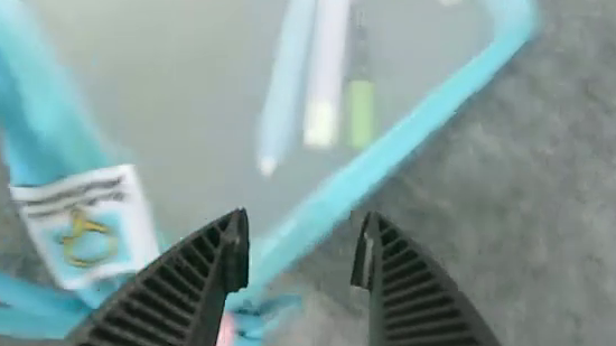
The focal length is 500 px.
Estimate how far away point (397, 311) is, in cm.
9.7
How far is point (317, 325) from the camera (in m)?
0.220
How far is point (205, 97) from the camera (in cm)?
24.3
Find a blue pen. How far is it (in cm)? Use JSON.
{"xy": [280, 114], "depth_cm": 25.2}
